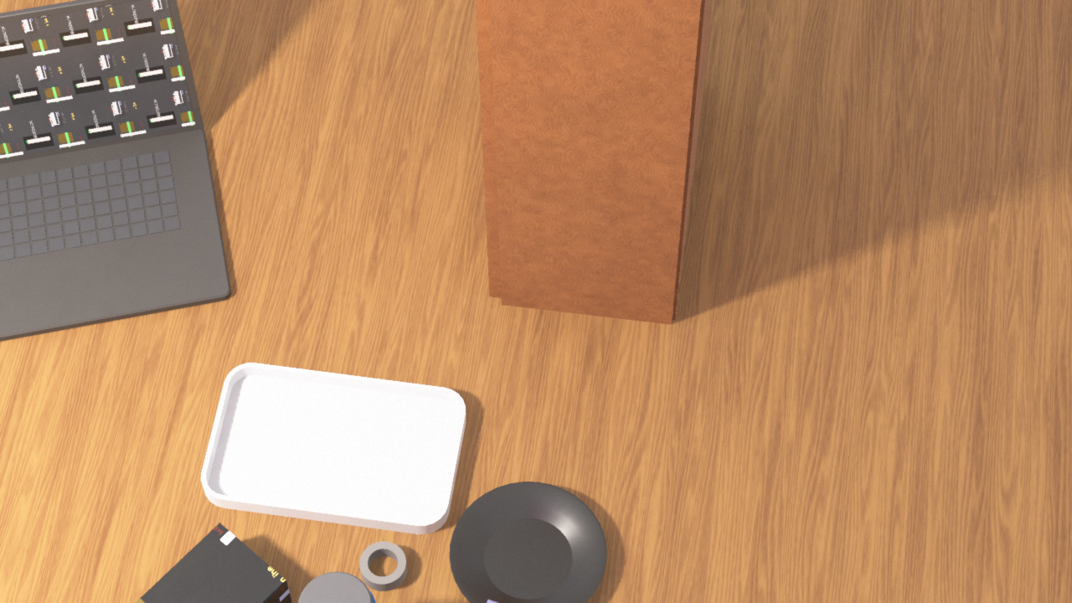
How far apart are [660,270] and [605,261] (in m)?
0.061

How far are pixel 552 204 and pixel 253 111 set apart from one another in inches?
19.72

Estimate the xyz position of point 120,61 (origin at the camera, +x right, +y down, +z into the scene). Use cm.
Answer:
(-47.2, -27.3, 253.1)

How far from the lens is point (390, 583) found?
2327 millimetres

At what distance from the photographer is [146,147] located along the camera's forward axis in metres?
2.619

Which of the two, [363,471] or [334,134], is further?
[334,134]

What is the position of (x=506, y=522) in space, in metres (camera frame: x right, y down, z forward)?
(-0.032, 0.235, 2.376)

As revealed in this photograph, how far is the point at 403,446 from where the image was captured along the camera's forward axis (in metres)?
2.425

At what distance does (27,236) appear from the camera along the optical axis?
2555mm

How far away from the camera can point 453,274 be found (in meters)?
2.541

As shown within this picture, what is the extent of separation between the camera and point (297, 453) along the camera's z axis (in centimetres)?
242.1

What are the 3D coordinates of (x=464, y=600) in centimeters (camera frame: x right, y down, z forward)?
(-7.5, 31.4, 233.5)

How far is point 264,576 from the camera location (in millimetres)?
2289

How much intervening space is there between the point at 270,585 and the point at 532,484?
301 millimetres

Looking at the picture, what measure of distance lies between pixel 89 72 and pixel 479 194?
0.467 m

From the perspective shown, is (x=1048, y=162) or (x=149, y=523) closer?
(x=149, y=523)

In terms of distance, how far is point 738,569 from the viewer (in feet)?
7.715

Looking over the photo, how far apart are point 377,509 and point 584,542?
0.225 meters

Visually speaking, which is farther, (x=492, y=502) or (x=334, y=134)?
(x=334, y=134)

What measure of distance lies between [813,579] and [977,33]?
76.1 centimetres

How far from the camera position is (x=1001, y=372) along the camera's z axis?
2.471 meters
